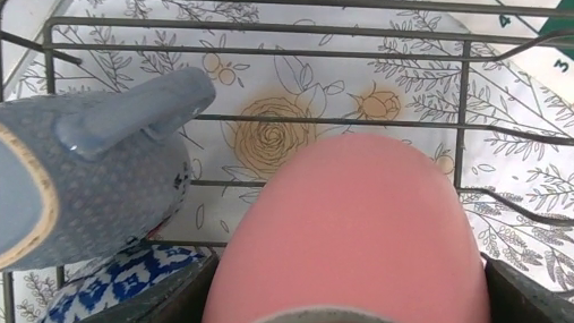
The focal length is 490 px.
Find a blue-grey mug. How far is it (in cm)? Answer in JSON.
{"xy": [44, 180], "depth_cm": 13.9}
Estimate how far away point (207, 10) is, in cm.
24.0
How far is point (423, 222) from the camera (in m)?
0.119
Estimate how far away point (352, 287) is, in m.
0.094
